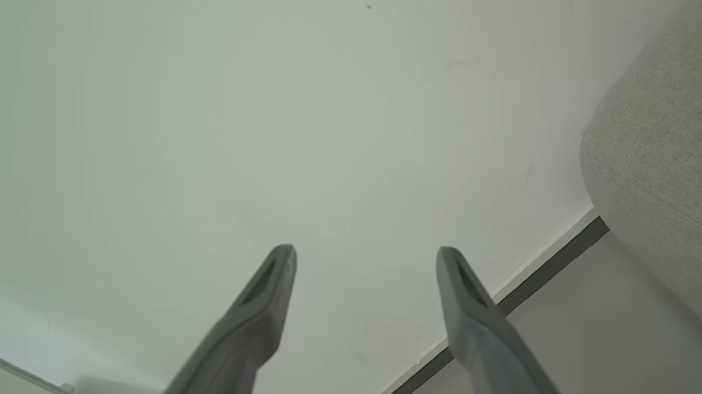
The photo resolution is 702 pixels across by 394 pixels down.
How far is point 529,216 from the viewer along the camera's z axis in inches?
26.43

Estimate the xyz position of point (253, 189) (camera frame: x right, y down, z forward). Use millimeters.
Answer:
(-184, -13, 696)

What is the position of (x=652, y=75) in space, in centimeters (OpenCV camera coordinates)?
(26.3, -10.7, 30.3)

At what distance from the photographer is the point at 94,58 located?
0.620 m

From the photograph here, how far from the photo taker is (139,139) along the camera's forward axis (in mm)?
672

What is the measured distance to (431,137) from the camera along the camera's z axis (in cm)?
62.9

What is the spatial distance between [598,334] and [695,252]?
1.406 feet

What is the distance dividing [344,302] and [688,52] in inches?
27.06

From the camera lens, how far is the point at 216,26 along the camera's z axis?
590 mm

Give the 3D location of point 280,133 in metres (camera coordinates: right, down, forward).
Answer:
(-0.122, -0.109, 0.649)

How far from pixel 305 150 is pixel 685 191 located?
1.751 ft

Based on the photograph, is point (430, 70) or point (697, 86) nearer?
point (697, 86)

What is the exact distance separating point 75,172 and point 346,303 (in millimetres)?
591

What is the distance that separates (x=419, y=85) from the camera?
597mm

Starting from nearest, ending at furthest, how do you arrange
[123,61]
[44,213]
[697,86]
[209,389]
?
[209,389] → [697,86] → [123,61] → [44,213]

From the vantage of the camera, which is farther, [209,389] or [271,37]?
[271,37]

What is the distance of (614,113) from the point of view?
33.4 cm

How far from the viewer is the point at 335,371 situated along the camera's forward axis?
0.878m

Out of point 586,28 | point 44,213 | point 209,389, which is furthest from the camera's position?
point 44,213

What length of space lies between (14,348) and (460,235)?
3.888 ft

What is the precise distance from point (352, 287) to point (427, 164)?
0.313 metres

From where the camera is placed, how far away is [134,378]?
37.07 inches

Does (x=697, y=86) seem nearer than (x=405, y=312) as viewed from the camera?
Yes
